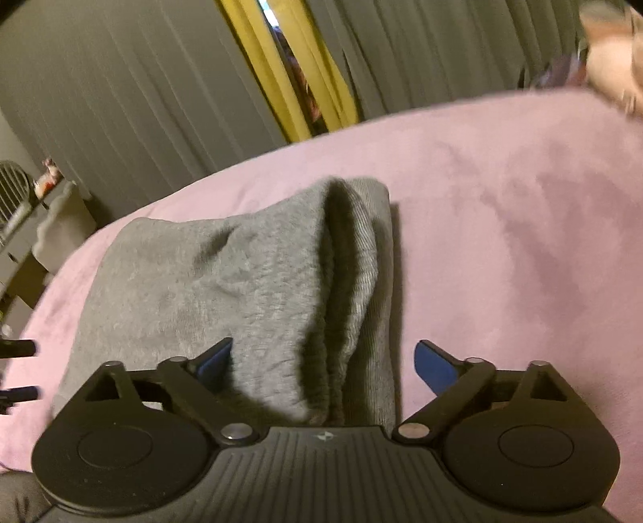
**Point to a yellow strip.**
x=281, y=68

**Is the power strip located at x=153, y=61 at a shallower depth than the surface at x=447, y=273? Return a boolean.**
Not visible.

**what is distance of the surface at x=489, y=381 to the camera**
Approx. 7.6 centimetres.

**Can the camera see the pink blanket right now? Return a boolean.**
True

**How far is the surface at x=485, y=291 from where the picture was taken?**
Approx. 18.1 centimetres.

